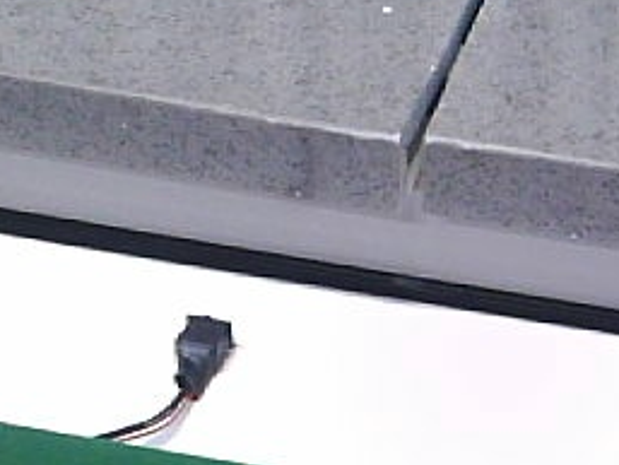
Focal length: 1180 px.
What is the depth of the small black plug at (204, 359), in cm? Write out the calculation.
True size ≈ 3.4 cm
Edge pixels: (204, 316), (204, 389)
Size in pixels = 389 − 316 = 73 px
Depth = focal length × true size ÷ size in pixels = 1180 × 3.4 ÷ 73 = 55.0 cm
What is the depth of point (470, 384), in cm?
52.2
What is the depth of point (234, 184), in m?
0.523
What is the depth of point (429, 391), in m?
0.517
